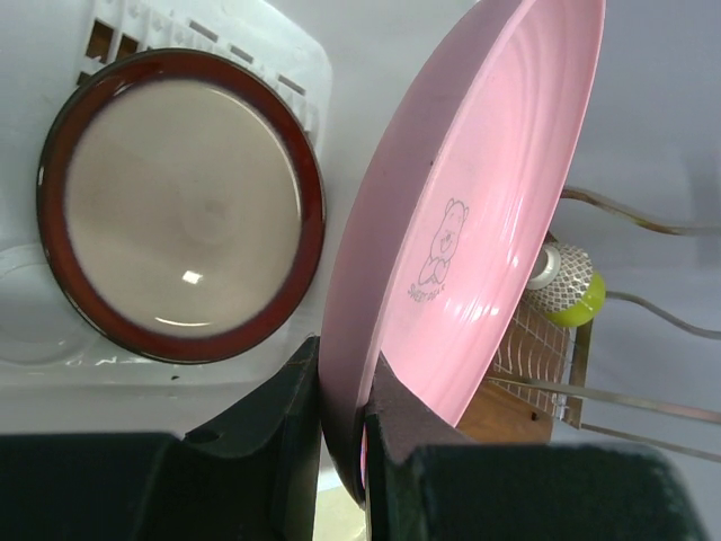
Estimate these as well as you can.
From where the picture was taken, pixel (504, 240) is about 23.5 cm away.
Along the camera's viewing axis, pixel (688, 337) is 87.5 cm out.
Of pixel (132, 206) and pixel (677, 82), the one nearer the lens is pixel (132, 206).
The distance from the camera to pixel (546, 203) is 23.5 cm.
